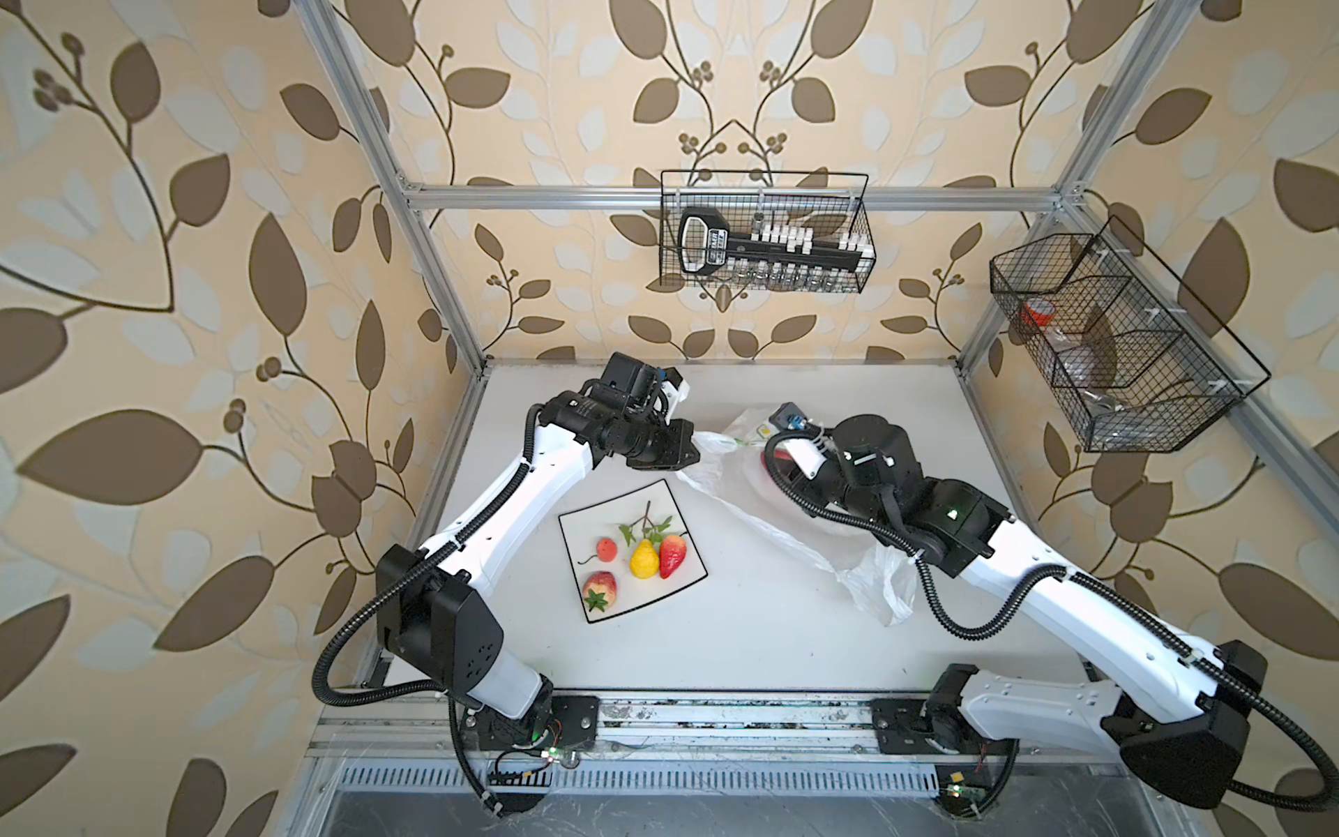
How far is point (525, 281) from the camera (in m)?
1.10
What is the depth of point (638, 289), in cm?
111.5
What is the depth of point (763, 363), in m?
1.26
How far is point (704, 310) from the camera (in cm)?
114.9
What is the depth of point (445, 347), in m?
1.16
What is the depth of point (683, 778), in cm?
71.6
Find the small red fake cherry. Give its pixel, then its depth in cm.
(607, 549), 90.0 cm
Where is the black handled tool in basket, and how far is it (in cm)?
(706, 242), 85.7 cm
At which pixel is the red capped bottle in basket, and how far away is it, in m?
(1037, 311), 0.892 m
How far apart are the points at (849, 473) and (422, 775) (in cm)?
72.3
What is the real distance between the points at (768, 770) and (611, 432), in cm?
53.8
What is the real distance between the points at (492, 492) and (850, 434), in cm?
35.7
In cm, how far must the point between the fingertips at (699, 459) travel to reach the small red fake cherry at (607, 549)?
25.6
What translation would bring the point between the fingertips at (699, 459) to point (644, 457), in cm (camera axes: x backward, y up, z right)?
10.7, 1.2, -7.5
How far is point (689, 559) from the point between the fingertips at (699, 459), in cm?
22.2
